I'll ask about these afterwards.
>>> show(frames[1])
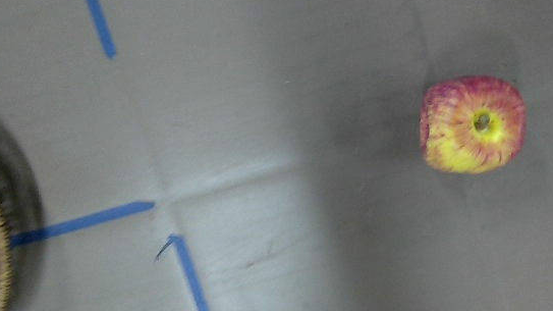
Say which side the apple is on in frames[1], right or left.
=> right
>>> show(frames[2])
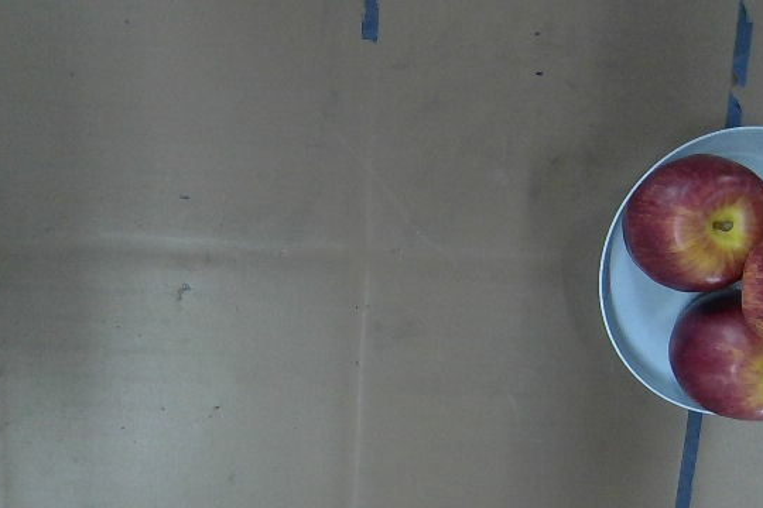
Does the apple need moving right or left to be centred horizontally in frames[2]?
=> left
